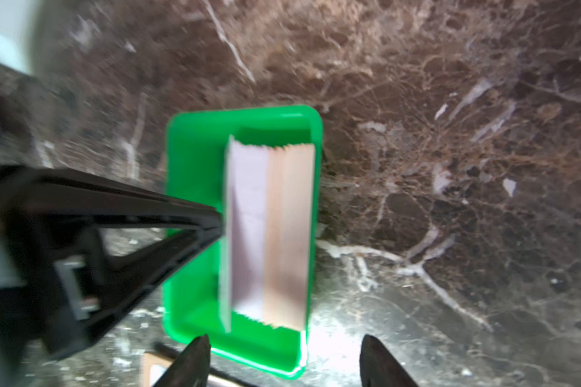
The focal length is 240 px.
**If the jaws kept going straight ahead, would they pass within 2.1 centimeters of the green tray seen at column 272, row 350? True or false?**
false

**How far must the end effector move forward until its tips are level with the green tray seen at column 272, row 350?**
2.9 centimeters

